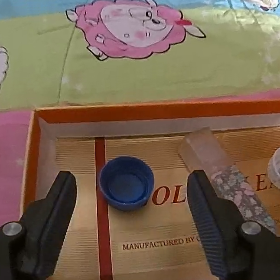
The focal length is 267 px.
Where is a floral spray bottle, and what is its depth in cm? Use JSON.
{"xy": [227, 178], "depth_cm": 13.7}
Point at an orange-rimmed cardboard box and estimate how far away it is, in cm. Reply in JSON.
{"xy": [206, 106], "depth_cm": 15.7}
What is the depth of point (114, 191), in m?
0.147
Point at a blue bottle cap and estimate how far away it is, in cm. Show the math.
Position in the image: (126, 183)
Opposite edges: (98, 183), (154, 183)
Span in the image = 154 - 98 = 56 px
Real span ≈ 3.1 cm
Depth = focal length * real span / span in the image = 267 * 3.1 / 56 = 14.8 cm
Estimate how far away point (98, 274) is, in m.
0.118
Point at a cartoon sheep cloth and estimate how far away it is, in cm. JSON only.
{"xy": [136, 31], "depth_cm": 24.7}
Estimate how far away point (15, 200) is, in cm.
14.3
